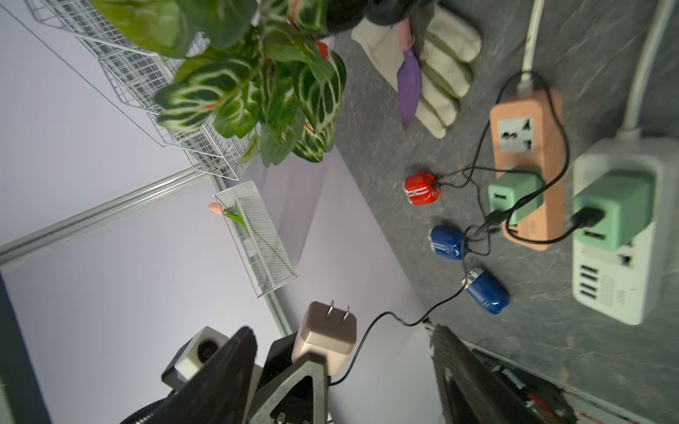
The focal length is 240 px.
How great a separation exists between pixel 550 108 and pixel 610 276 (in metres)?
0.156

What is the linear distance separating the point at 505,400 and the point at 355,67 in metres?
0.534

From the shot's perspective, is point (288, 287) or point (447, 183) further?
point (288, 287)

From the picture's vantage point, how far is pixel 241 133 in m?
0.201

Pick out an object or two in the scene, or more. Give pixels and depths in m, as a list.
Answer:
- blue shaver [486,292]: 0.387 m
- pinkish-beige charger adapter [325,330]: 0.176 m

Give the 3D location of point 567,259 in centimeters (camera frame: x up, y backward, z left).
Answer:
(-5.9, -27.9, -26.6)

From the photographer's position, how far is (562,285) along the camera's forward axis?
0.298 metres

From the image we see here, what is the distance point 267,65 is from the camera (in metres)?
0.158

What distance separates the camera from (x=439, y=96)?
1.058ft

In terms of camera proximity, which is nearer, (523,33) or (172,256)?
(523,33)

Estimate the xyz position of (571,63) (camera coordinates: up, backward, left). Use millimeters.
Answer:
(114, -204, -198)

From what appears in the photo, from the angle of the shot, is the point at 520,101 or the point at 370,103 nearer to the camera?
the point at 520,101

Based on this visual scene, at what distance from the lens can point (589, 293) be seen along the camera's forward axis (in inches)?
9.58

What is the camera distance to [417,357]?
2.465 ft

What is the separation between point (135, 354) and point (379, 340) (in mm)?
674

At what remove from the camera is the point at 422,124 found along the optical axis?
15.43 inches

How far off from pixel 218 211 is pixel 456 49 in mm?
689

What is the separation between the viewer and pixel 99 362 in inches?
24.04
